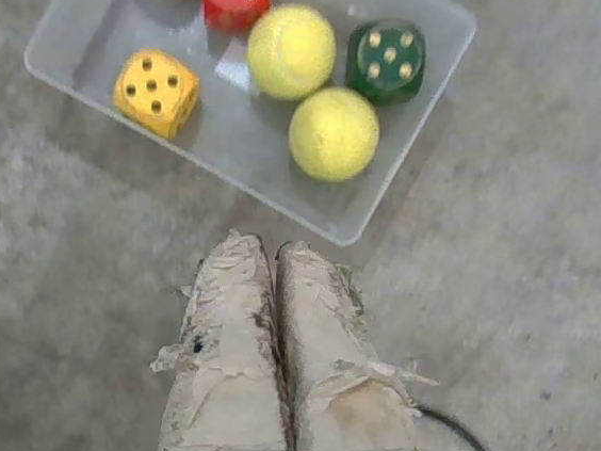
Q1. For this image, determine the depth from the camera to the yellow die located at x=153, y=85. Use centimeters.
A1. ~49.1 centimeters

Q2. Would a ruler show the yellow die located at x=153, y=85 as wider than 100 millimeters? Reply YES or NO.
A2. NO

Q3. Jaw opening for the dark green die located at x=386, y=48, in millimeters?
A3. ~53 millimeters

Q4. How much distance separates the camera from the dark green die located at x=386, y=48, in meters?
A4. ~0.477 meters

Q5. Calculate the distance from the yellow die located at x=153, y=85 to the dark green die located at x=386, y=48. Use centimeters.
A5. ~16.5 centimeters

